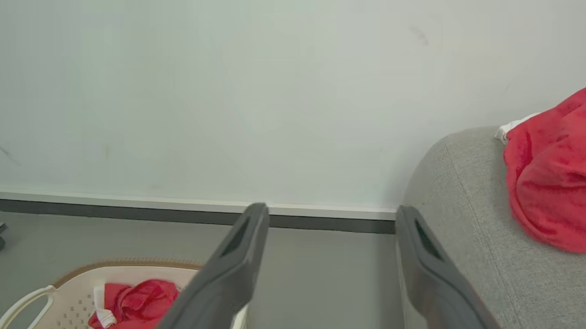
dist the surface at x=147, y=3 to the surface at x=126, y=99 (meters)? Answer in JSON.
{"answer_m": 0.189}
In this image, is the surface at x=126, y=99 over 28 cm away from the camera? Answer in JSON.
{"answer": true}
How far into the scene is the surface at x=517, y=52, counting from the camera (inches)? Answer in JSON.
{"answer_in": 19.4}
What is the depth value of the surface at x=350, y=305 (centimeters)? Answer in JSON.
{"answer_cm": 57.9}
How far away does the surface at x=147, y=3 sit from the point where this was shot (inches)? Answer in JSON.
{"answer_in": 22.8}
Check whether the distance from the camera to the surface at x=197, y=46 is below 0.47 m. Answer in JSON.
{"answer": false}
